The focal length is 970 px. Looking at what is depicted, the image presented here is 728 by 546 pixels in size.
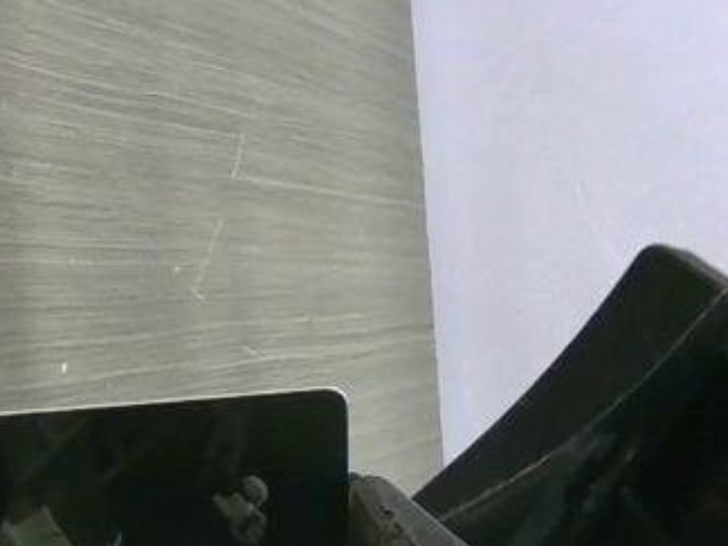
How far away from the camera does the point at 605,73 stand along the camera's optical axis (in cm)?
67.4

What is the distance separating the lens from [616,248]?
668 mm

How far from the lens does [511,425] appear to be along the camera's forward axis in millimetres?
200

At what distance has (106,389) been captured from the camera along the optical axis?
0.374m

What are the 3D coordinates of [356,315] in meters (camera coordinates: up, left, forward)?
(-0.026, 0.006, 0.579)

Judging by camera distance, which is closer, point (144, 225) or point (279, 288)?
point (144, 225)

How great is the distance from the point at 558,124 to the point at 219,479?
58.7 centimetres

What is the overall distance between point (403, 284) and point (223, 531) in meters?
0.518

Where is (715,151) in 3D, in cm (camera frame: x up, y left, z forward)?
(7.0, -20.7, 64.7)

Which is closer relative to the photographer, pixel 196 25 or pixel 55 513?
pixel 55 513

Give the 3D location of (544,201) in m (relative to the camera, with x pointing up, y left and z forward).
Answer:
(0.045, -0.115, 0.687)

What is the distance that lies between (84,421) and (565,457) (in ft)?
0.339

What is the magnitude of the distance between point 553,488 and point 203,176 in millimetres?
294

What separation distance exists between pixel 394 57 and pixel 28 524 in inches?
23.08

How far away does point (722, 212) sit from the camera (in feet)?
2.115

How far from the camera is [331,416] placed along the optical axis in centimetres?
13.2

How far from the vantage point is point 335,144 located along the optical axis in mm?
576

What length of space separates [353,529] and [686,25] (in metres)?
0.589

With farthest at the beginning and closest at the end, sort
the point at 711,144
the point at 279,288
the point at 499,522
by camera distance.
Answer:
the point at 711,144
the point at 279,288
the point at 499,522

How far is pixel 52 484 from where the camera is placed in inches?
4.91

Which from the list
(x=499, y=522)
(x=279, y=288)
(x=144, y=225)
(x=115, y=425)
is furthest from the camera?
(x=279, y=288)

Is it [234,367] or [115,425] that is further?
[234,367]

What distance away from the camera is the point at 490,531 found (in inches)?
7.41
